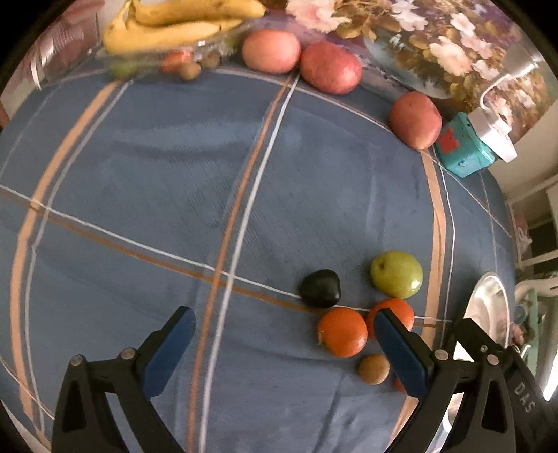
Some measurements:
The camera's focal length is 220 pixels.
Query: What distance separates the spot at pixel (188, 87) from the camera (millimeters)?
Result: About 171 mm
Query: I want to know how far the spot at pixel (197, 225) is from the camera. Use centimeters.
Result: About 14.5 cm
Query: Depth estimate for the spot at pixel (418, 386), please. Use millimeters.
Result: About 54 mm
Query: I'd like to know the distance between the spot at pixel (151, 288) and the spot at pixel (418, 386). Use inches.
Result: About 6.3 in
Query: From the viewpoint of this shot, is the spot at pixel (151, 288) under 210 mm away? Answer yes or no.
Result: Yes
